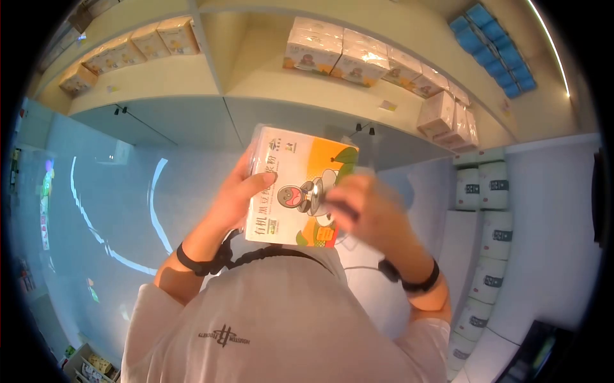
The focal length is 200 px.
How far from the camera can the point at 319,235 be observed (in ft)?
1.033

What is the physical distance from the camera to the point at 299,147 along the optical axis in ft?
0.879

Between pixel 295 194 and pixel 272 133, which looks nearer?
pixel 272 133

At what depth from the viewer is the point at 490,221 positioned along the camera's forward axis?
4.245 ft

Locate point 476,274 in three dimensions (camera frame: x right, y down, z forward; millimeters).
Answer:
(1639, 736, 1273)

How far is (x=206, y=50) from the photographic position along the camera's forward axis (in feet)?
1.626

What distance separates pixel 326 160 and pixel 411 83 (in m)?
0.680

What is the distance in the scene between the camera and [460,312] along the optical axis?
4.037 ft

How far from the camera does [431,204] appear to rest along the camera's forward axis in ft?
5.474

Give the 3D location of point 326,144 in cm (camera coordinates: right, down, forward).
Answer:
(2.8, -7.9, 27.7)

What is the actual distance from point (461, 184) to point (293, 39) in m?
2.035

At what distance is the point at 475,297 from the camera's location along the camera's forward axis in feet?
3.955

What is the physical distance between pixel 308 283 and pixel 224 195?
0.203 meters

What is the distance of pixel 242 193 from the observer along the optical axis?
262 millimetres

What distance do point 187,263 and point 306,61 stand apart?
64.6 cm

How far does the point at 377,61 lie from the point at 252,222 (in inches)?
23.97

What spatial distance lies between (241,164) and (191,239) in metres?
0.151

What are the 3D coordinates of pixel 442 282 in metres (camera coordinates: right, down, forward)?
(0.242, 0.150, 0.269)

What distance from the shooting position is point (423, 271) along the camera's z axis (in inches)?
10.35

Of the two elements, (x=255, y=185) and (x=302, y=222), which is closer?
(x=255, y=185)
